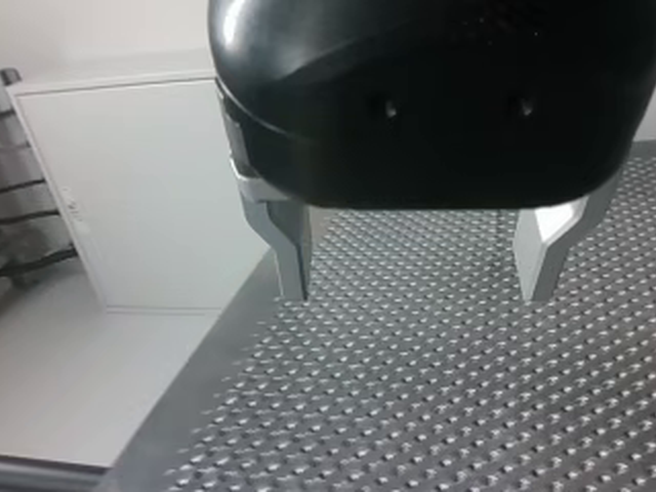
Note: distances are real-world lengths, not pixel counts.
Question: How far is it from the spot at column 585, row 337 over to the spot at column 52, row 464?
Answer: approximately 0.449m

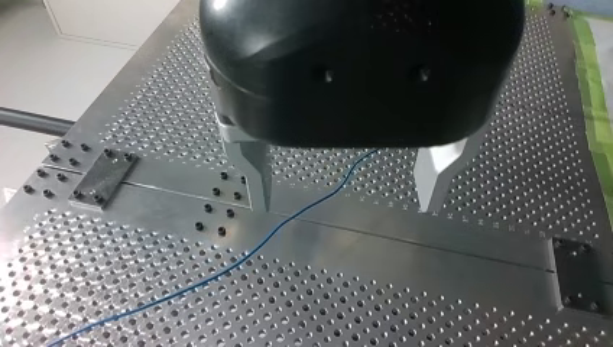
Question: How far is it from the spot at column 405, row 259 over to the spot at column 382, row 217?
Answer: approximately 0.067m

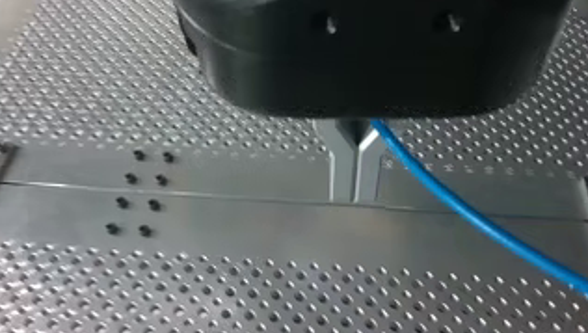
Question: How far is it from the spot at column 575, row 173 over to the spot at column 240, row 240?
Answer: approximately 0.339m

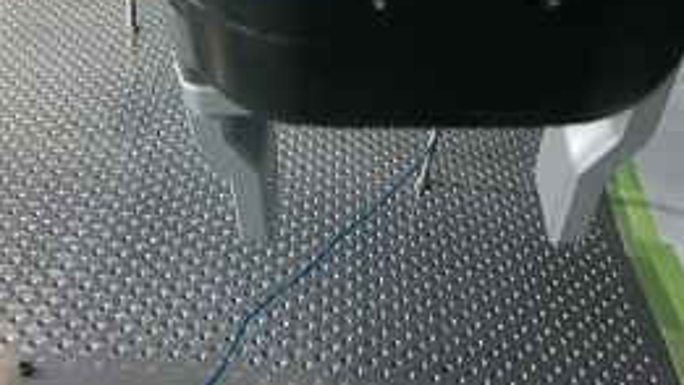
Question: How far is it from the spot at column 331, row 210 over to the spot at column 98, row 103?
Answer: approximately 0.281m

